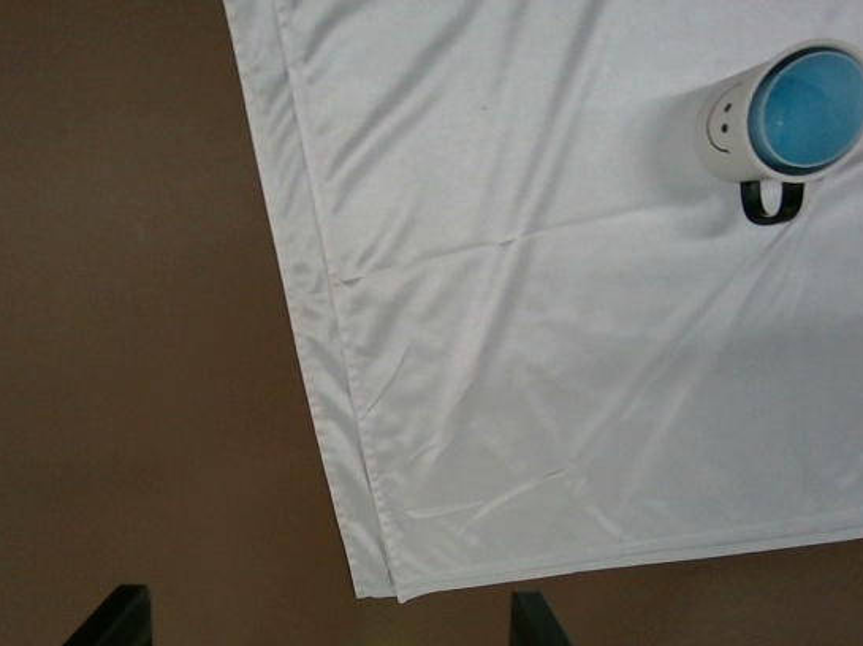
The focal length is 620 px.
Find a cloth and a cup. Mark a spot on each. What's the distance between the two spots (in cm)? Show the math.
Cloth: at (572, 371), depth ~ 58.4 cm
Cup: at (783, 119), depth ~ 44.1 cm
Difference across the image ~ 20.9 cm
Depth difference = 58.4 - 44.1 = 14.3 cm
Distance = sqrt(difference across the image**2 + depth difference**2) = sqrt(20.9**2 + 14.3**2) = 25.3 cm
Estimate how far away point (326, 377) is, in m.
0.595
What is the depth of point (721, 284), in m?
0.557
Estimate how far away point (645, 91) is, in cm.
51.6
